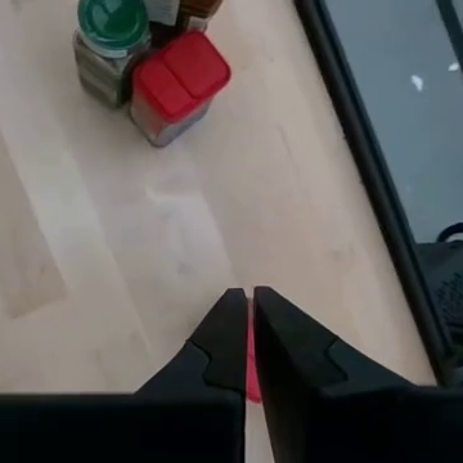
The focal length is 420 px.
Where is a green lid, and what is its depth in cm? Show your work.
Location: (124, 26)
Edges: (80, 25), (147, 25)
Size in pixels = 147 - 80 = 67 px
True size ≈ 4.1 cm
Distance from the camera = focal length × true size / size in pixels = 420 × 4.1 / 67 = 25.7 cm
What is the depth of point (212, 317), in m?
0.087
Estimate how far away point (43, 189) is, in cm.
34.7
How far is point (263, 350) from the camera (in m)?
0.087
